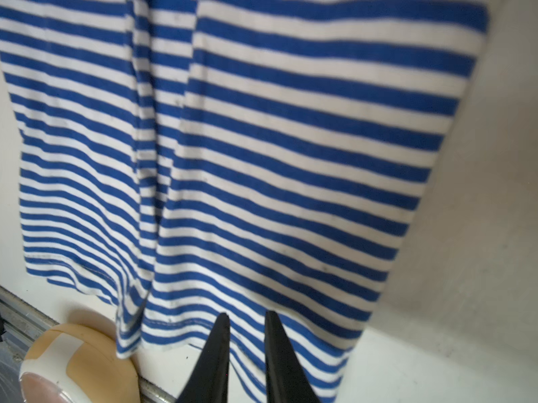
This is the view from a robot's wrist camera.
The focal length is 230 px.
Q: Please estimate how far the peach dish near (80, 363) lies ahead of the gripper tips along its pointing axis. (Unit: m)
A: I'd say 0.032 m.
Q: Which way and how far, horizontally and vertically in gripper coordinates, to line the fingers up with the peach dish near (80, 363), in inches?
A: Move 4.6 in to the left and 3.2 in down.
